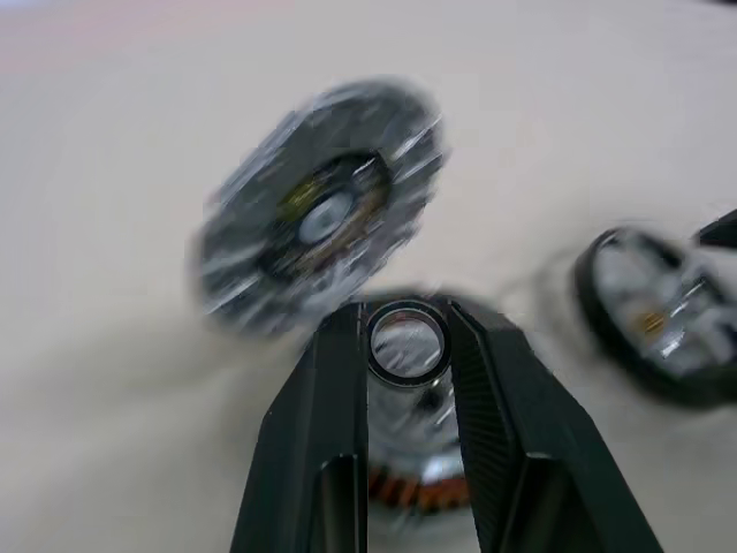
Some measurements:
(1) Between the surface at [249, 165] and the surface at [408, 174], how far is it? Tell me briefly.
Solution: They're about 2.5 inches apart.
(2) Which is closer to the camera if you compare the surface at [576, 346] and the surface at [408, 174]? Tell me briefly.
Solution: The surface at [408, 174], I think.
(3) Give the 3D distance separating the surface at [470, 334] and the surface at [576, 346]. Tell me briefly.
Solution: approx 5.7 inches
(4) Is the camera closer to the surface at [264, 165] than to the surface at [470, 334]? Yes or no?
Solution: No.
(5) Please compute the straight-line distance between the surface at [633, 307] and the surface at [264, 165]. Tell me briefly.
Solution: About 7.0 inches apart.
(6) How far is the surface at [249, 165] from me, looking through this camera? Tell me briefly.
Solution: 4.2 inches.
